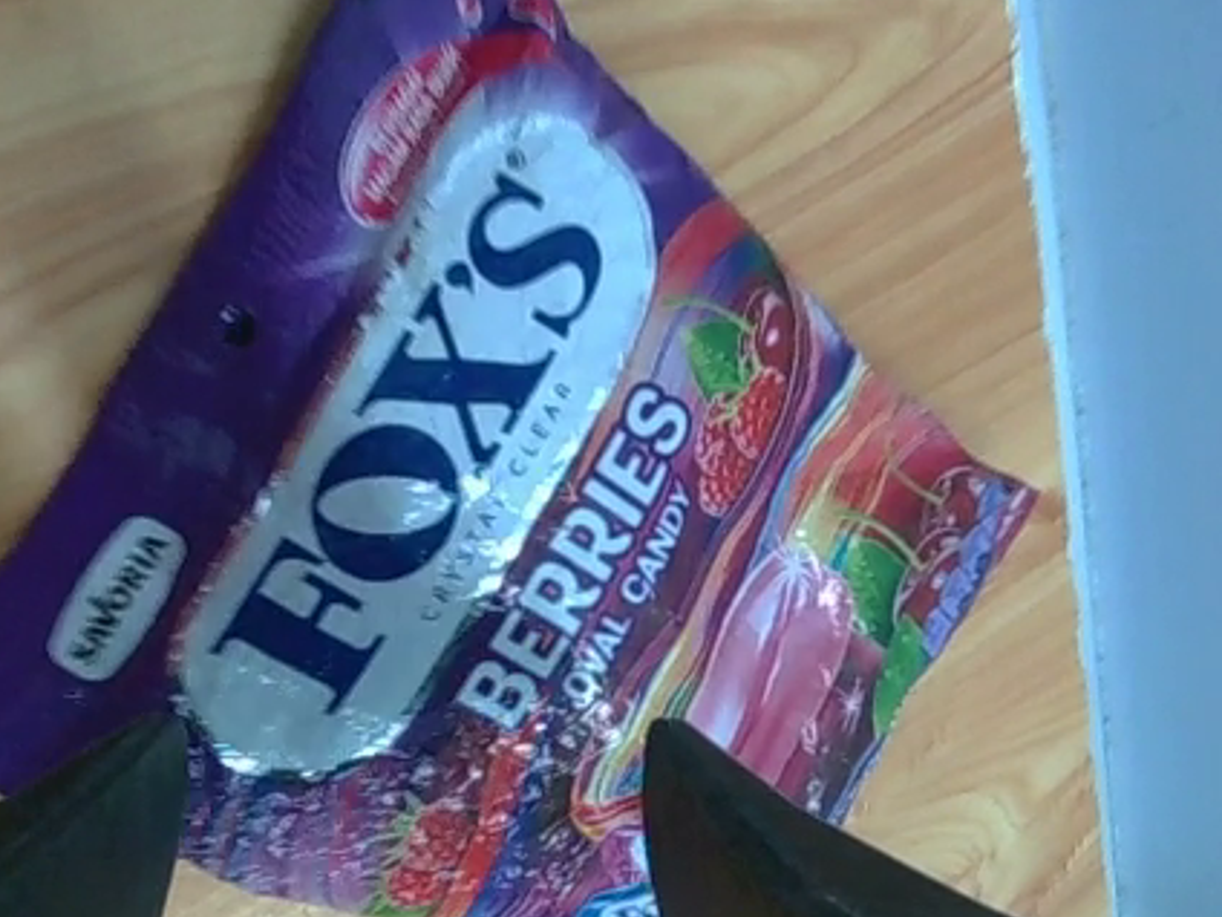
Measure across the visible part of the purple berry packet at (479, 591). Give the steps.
Real size ≈ 12.1 cm
Edges: (296, 897), (717, 198)
Apparent size = √((717 - 296)² + (897 - 198)²) = 816 px
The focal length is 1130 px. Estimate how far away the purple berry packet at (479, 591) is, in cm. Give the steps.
Distance from the camera = focal length · real size / apparent size = 1130 · 12.1 / 816 = 16.8 cm
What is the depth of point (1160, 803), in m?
0.354
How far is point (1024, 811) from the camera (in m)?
0.283
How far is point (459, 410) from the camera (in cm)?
15.1
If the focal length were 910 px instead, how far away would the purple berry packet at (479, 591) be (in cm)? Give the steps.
Distance from the camera = focal length · real size / apparent size = 910 · 12.1 / 816 = 13.5 cm
